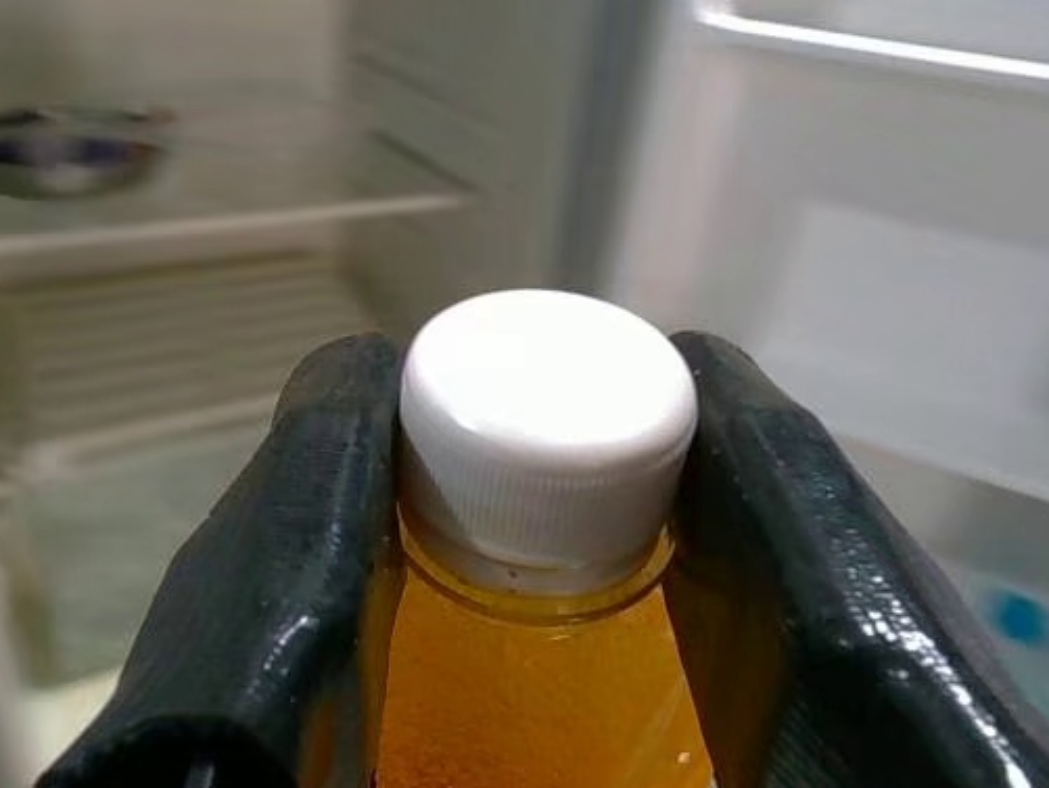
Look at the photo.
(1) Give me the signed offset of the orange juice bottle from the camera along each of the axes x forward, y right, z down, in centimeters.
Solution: (8.7, 0.8, 4.0)
